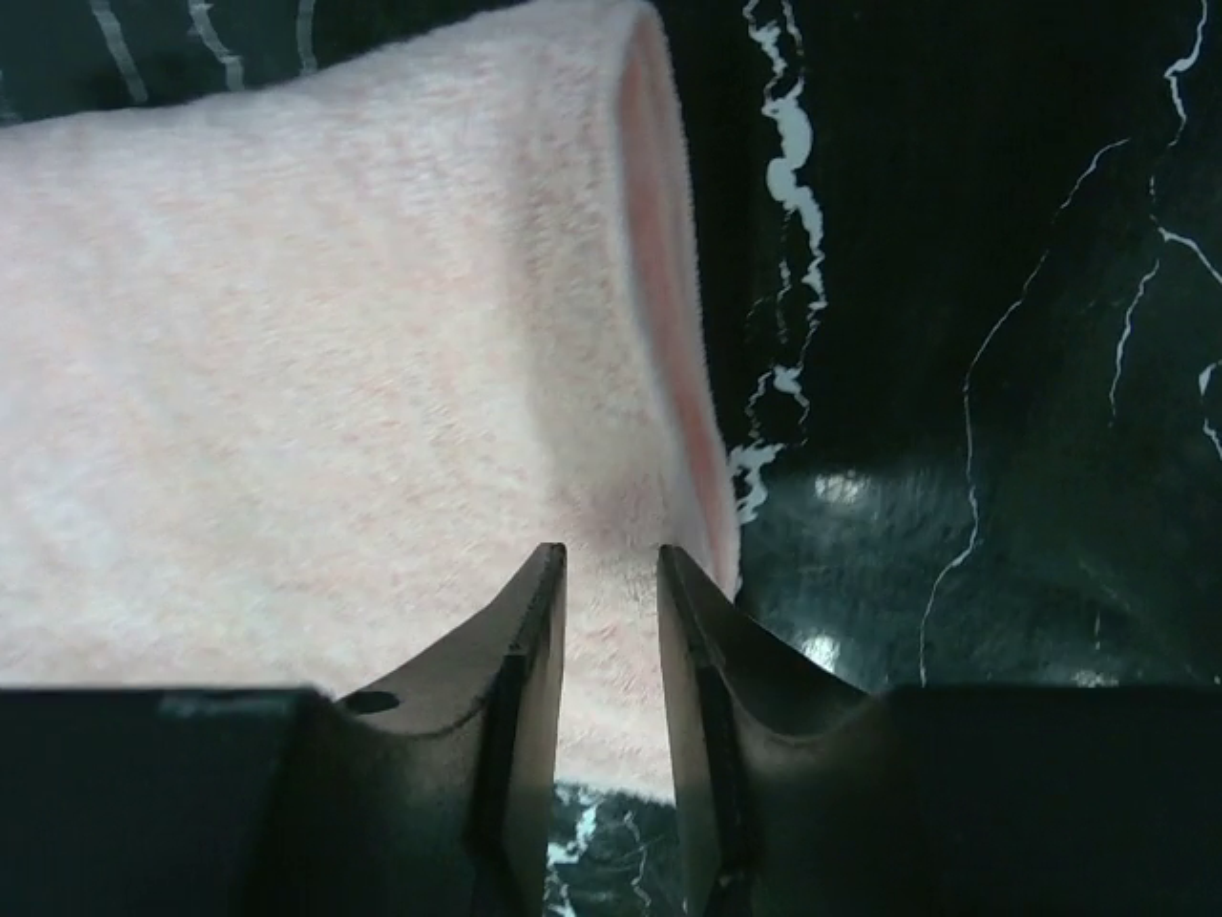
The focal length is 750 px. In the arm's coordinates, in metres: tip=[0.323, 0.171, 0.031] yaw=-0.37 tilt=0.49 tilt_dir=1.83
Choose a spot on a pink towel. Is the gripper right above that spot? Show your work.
Pink towel: at (350, 333)
Spot straight below the gripper: (620, 545)
Offset right in the image ≈ -0.059 m
Offset up in the image ≈ 0.041 m
Image right, in the arm's axes = (cos(yaw), sin(yaw)) = (cos(-0.37), sin(-0.37)) = (0.932, -0.362)
Image up, in the arm's axes = (-sin(yaw), cos(yaw)) = (0.362, 0.932)
Move = offset right × image right + offset up × image up = -0.059 × (0.932, -0.362) + 0.041 × (0.362, 0.932) = (-0.040, 0.060) m
Goal = tip + move = (0.323, 0.171) + (-0.040, 0.060) = (0.283, 0.231) m
Distance to move = √((-0.040)² + 0.060²) = 0.072 m
Lined up (within 0.02 m)? 0.072 ≥ 0.02, so no
